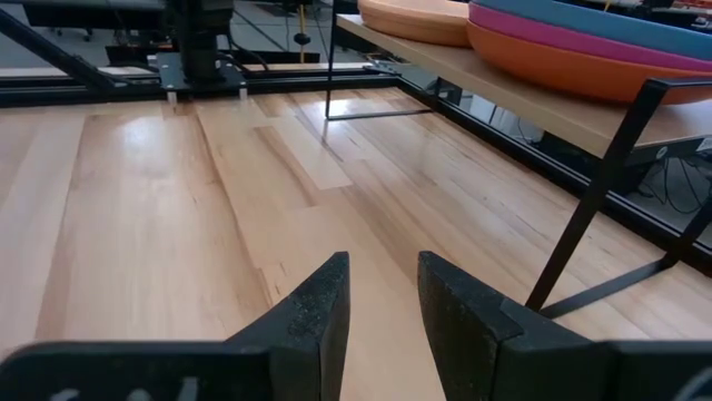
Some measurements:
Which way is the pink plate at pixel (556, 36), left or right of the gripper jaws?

right

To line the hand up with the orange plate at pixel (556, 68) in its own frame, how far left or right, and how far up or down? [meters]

0.125 m to the right; 0.056 m up

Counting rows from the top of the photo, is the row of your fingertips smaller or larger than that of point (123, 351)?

smaller

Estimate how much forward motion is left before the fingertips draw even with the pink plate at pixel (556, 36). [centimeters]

15.1 cm

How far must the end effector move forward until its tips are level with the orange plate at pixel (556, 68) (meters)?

0.162 m

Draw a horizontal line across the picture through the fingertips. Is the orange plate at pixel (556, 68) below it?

no

